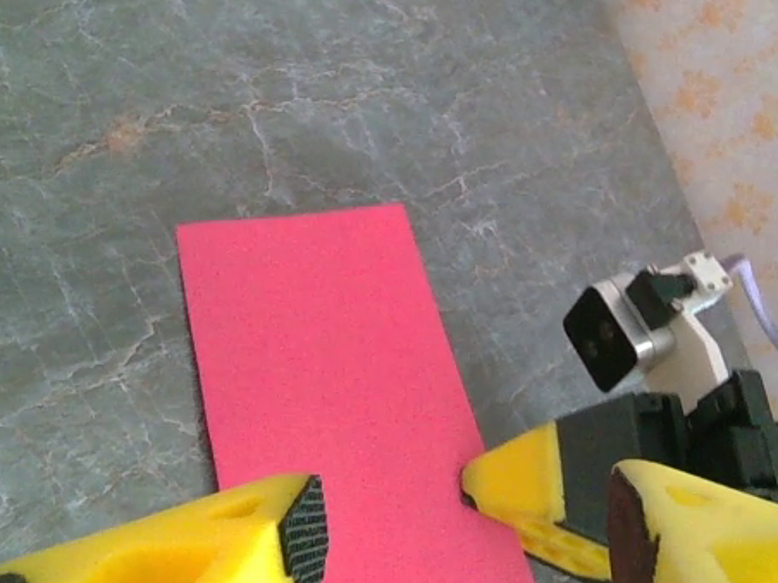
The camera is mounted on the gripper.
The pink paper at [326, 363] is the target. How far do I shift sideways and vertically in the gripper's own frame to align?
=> 57 mm to the left and 90 mm down
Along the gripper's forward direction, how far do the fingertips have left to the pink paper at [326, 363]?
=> 157 mm
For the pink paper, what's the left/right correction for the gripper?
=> 57 mm to the left
